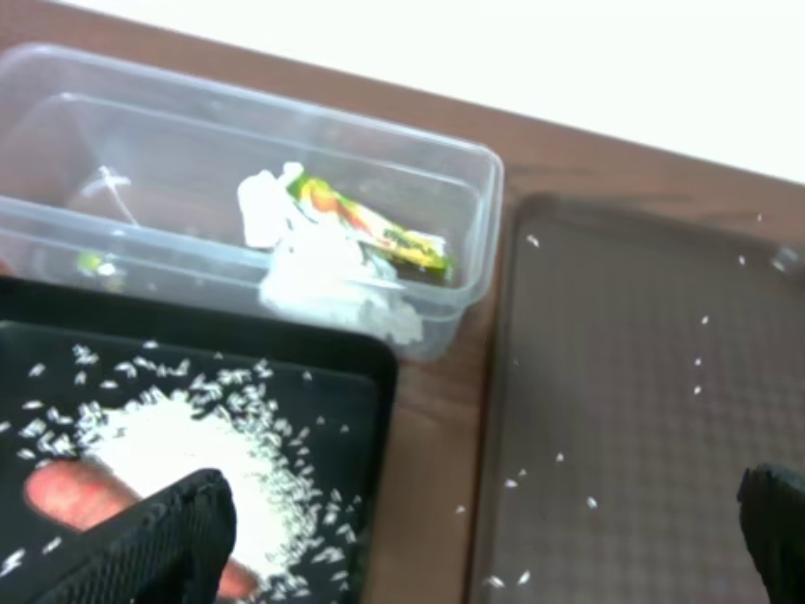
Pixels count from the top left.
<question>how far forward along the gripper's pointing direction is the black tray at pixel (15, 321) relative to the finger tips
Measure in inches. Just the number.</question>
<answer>9.0</answer>
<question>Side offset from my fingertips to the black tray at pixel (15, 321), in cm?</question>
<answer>29.5 left</answer>
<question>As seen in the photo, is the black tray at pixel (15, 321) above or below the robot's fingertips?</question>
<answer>above</answer>
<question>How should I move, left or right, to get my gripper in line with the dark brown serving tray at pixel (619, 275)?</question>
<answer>right</answer>
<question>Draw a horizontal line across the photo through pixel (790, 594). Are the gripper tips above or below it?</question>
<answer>above</answer>
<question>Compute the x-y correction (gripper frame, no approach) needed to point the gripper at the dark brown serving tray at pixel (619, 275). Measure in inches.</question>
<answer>4.5 right; 4.4 down</answer>
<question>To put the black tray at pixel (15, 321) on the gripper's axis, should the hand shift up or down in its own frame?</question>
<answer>down</answer>
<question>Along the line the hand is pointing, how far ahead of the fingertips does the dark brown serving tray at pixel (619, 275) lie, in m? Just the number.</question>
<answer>0.356</answer>
